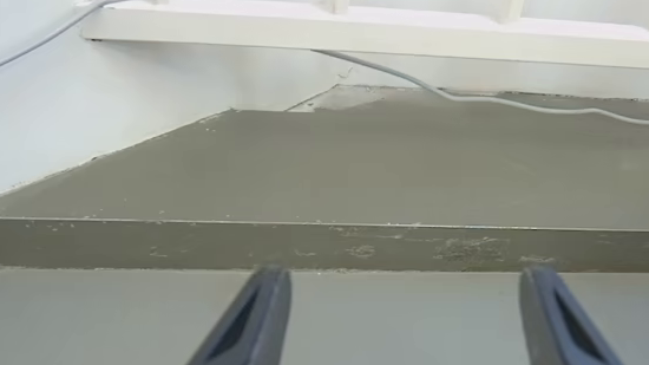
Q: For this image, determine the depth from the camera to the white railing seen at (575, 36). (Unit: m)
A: Along the camera's viewing axis, the white railing seen at (575, 36) is 0.674m out.
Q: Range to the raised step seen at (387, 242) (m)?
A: The raised step seen at (387, 242) sits 0.690m from the camera.
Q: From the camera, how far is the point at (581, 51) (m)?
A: The distance from the camera to the point at (581, 51) is 0.683m.
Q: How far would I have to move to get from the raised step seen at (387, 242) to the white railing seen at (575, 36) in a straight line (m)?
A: The real-world distance between the raised step seen at (387, 242) and the white railing seen at (575, 36) is approximately 0.329m.
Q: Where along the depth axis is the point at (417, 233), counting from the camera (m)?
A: The point at (417, 233) is at a depth of 0.682m.
